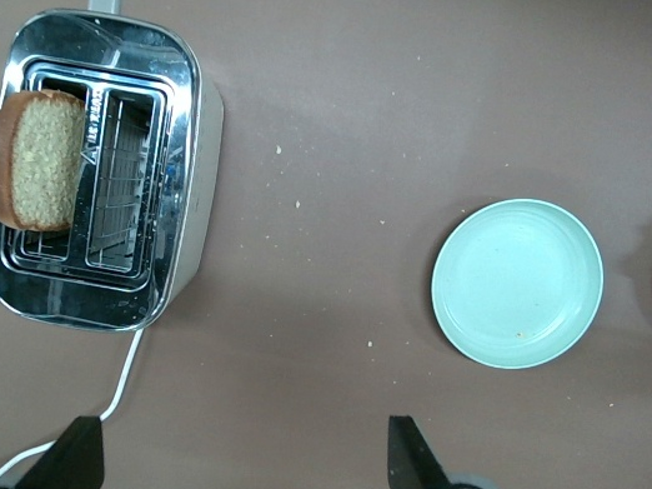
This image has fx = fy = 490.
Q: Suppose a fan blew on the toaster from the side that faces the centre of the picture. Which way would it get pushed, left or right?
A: Left
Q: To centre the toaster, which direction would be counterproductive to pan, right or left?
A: Right
